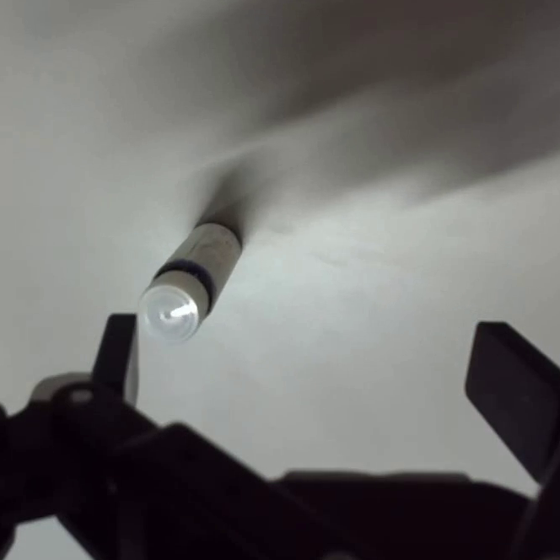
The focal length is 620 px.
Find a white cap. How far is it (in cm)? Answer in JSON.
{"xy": [175, 303], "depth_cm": 20.2}
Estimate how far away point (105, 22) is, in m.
0.252
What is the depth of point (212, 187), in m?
0.264
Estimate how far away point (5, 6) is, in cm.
25.9
